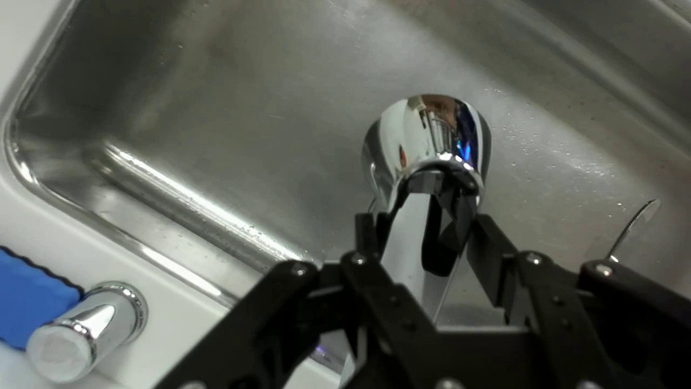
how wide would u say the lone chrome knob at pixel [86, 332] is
approximately 41 mm
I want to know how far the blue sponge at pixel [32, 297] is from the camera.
approximately 300 mm
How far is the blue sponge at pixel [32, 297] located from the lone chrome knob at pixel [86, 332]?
approximately 74 mm
